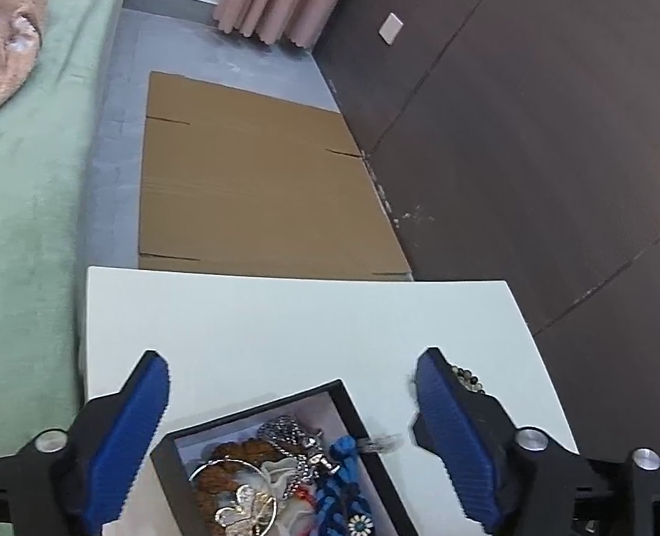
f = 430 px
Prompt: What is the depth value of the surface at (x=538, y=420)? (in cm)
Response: 38.9 centimetres

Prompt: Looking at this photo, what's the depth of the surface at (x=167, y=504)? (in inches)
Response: 8.0 inches

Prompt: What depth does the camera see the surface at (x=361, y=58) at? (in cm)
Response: 139.5 centimetres

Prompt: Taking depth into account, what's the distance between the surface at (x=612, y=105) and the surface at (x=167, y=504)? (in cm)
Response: 92.0 centimetres

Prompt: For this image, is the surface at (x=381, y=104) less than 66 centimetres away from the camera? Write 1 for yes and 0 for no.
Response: 0

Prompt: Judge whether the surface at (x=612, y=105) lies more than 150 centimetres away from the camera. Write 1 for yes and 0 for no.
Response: 0

